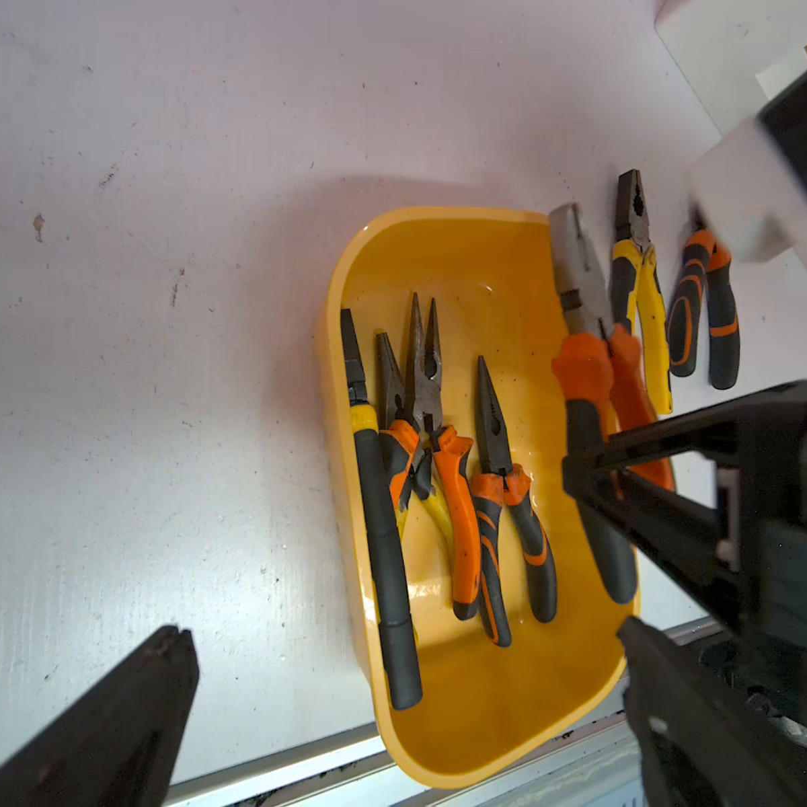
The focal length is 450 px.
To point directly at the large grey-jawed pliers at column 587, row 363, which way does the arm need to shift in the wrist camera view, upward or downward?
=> up
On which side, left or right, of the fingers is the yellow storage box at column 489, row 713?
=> right
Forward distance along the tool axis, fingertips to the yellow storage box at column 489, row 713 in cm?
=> roughly 7.7cm
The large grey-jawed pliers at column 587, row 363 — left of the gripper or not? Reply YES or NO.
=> NO
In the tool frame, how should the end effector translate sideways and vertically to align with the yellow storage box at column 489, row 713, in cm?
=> right by 4.6cm, down by 15.4cm
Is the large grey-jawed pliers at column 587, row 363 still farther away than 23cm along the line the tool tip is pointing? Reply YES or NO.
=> NO
